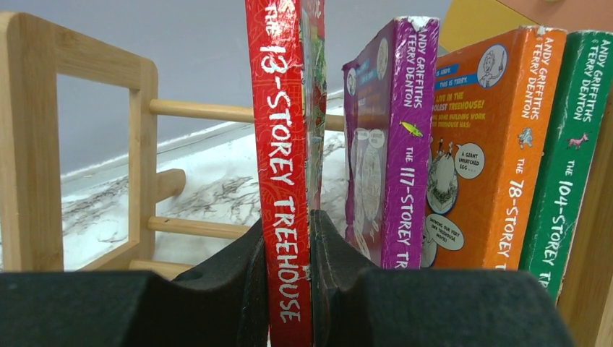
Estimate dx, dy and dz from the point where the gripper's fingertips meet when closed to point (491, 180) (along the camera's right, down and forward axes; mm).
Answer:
(105, -17, 18)

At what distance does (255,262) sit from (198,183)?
335 mm

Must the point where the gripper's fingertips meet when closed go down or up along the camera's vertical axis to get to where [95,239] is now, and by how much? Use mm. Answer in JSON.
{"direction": "down", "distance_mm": 51}

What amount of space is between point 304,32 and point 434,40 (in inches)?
3.54

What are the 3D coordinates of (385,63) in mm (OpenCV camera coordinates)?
(42, -62, 171)

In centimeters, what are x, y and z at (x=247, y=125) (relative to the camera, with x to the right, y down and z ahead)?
(-9.1, -7.6, 46.0)

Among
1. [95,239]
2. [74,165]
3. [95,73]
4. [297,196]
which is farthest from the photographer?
[74,165]

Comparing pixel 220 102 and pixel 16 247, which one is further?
pixel 220 102

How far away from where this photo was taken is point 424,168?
16.5cm

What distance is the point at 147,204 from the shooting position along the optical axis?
0.310 metres

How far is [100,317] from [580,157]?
20.9 centimetres

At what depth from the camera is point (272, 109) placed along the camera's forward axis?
0.305ft

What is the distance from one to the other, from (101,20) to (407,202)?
33.0 cm

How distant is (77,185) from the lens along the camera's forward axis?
39.1cm

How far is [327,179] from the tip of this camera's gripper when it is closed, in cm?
26.0

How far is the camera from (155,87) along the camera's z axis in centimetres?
29.9

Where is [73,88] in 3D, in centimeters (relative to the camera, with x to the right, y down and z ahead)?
(-25.2, -9.5, 33.1)

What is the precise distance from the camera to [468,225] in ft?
0.600

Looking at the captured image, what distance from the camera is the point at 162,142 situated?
435mm

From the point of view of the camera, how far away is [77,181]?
394mm

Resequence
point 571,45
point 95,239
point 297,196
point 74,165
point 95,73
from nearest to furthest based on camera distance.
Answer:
1. point 297,196
2. point 571,45
3. point 95,73
4. point 95,239
5. point 74,165

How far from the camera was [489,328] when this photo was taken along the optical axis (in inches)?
1.19

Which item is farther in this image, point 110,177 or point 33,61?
point 110,177

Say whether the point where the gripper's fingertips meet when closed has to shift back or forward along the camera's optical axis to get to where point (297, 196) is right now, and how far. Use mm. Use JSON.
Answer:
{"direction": "back", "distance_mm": 51}

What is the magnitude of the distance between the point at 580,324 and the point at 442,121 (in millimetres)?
145

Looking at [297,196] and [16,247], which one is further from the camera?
[16,247]

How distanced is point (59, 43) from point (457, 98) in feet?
0.824
